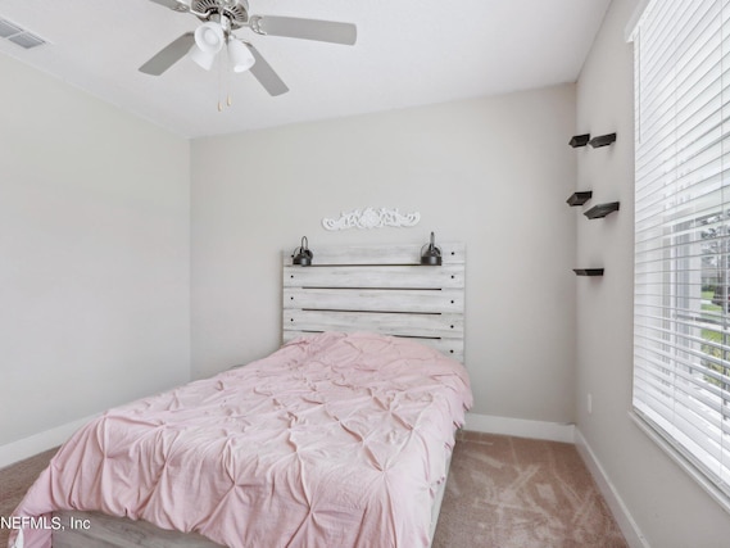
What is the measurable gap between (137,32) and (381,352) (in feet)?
8.22

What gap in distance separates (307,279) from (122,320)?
5.16 ft

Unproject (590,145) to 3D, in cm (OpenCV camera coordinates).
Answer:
(131, -74, 217)

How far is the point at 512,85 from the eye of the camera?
2.75 m

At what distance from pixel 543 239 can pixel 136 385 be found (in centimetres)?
355

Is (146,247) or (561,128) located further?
(146,247)

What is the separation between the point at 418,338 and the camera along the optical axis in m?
3.00

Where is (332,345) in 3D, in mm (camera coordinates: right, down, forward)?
(-249, 556, 2871)

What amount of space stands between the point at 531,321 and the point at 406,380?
1160mm

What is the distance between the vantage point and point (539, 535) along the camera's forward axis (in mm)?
1730

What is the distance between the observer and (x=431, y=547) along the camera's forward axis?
1.66 meters

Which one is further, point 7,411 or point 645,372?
point 7,411

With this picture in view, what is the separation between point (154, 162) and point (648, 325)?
12.6ft

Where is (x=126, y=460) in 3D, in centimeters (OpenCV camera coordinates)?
(-93, 72, 143)

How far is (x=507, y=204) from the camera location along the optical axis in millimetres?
2844

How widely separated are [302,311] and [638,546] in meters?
2.57

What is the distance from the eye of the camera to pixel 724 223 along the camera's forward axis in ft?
3.56

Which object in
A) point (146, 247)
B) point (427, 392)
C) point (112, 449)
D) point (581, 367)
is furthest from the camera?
point (146, 247)

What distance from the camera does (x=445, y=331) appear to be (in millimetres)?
2924

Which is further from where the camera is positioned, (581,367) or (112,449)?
(581,367)

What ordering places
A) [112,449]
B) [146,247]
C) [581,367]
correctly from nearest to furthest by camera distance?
[112,449]
[581,367]
[146,247]

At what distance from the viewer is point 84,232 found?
280cm

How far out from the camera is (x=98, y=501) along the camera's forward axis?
1418 mm
